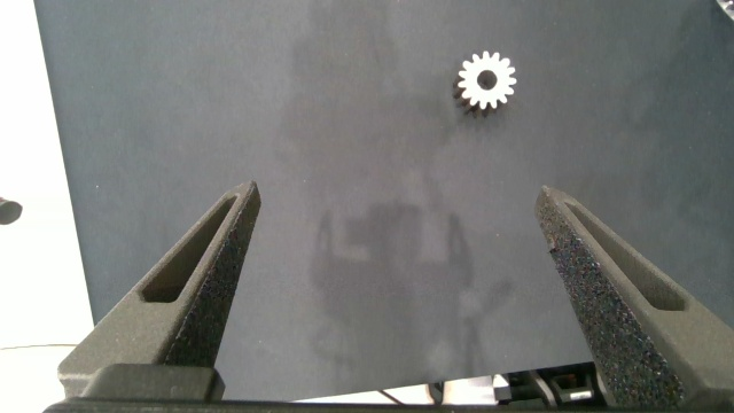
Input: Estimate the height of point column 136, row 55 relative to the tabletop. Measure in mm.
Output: 0
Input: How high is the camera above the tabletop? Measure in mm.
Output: 306
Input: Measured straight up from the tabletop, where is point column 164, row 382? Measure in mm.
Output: 248
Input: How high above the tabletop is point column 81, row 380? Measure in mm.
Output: 247
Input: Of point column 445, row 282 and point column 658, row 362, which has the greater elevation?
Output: point column 658, row 362
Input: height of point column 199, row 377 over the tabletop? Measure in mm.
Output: 246
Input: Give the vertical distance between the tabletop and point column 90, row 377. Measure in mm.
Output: 248
